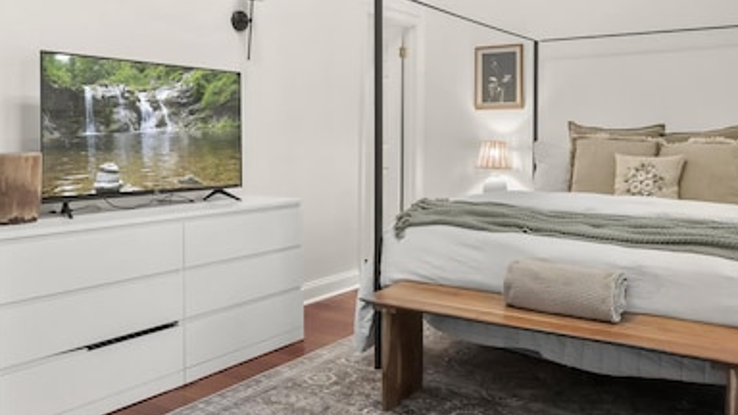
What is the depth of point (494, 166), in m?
4.941
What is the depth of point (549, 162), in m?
4.285
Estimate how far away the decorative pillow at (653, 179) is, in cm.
365.8
